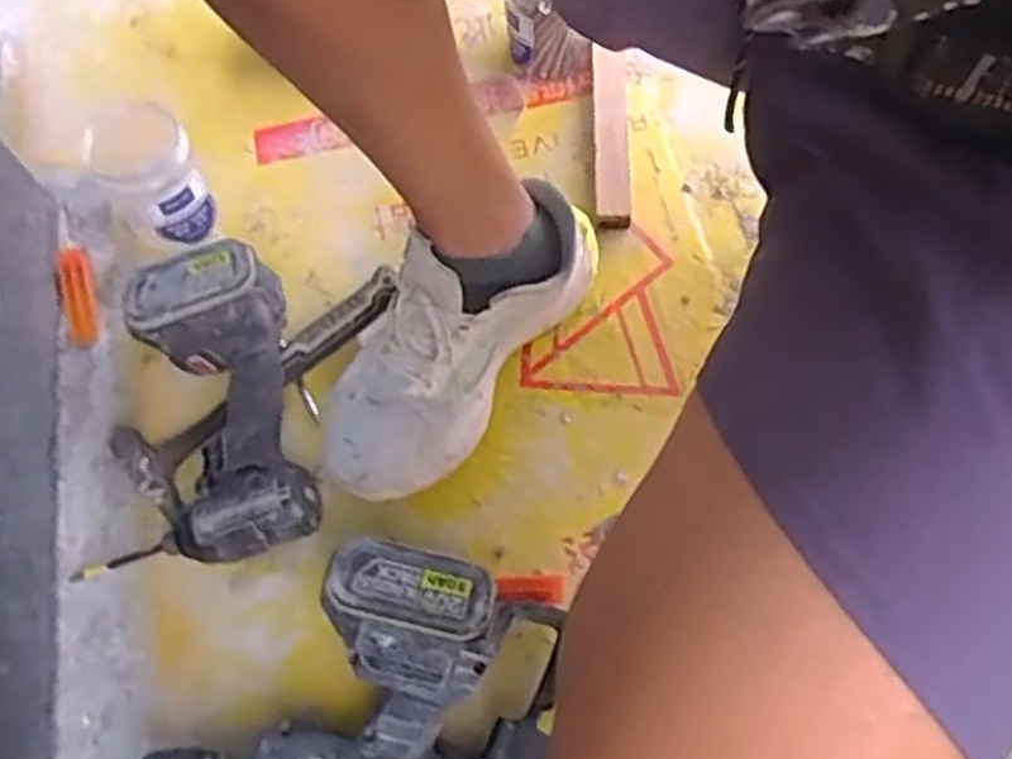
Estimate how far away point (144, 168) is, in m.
0.73
